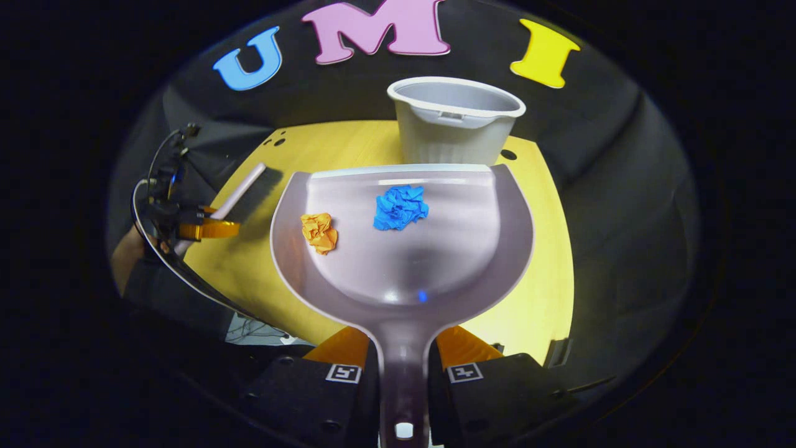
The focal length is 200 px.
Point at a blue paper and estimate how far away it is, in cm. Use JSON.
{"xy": [402, 209], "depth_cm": 15.7}
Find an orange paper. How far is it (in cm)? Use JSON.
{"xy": [319, 232], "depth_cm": 15.7}
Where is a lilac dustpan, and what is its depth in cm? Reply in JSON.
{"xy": [407, 282], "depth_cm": 14.2}
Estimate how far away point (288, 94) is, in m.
0.383
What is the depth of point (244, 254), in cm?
28.1
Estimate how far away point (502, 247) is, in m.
0.138
